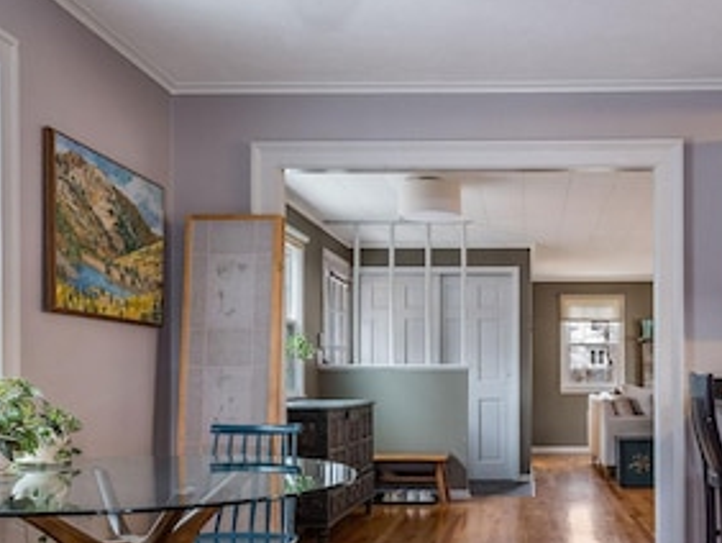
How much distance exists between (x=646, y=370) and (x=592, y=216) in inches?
178

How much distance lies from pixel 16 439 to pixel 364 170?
2.39m

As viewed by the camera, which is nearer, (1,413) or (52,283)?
(1,413)

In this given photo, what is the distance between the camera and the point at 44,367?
10.8 ft

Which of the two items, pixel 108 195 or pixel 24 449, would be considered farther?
pixel 108 195

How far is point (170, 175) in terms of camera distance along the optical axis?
443cm

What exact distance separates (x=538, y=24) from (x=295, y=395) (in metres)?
3.64

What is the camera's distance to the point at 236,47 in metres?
3.96

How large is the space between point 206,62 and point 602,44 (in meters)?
1.78

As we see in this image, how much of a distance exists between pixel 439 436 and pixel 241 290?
344 centimetres

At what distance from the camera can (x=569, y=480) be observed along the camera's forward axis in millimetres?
8024

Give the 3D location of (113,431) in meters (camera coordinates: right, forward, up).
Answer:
(-1.01, 3.75, -0.69)

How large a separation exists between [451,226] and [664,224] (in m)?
4.10

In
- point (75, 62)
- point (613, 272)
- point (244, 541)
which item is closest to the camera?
point (244, 541)

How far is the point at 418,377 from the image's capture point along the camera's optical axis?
718 cm

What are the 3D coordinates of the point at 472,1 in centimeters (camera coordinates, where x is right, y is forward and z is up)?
(44, 331, 100)

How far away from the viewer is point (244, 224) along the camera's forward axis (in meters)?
4.22

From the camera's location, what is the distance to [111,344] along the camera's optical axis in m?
3.78

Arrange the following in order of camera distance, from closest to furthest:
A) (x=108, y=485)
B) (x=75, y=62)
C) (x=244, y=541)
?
(x=108, y=485), (x=244, y=541), (x=75, y=62)

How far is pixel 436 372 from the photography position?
7.17 m

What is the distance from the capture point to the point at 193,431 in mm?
4029

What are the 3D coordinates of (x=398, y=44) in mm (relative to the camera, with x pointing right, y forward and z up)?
(182, 3784, 948)

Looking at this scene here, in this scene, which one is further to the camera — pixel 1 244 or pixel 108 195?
pixel 108 195
